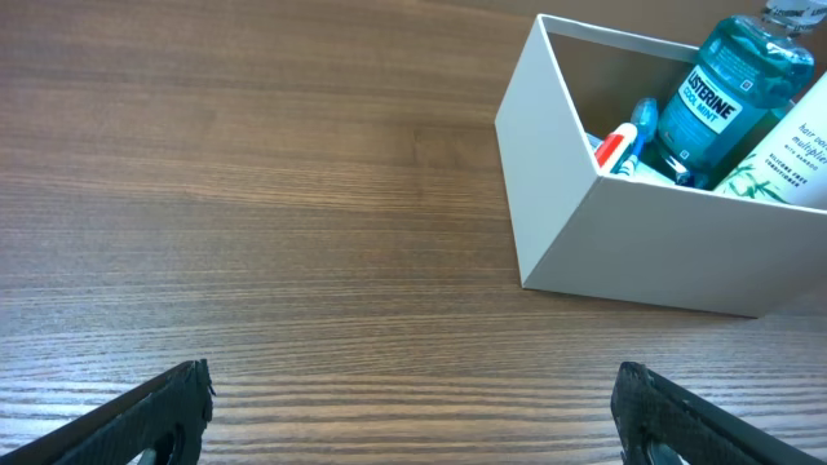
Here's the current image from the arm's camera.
Question: How far ahead of your fingertips is the blue mouthwash bottle, counting only the way the gripper faces? No need to be exact.
Answer: About 23 centimeters

Question: Q: in the gripper frame, how should the end effector translate to align with the blue mouthwash bottle? No need to be exact.
Answer: 23 centimeters to the right, 5 centimeters up

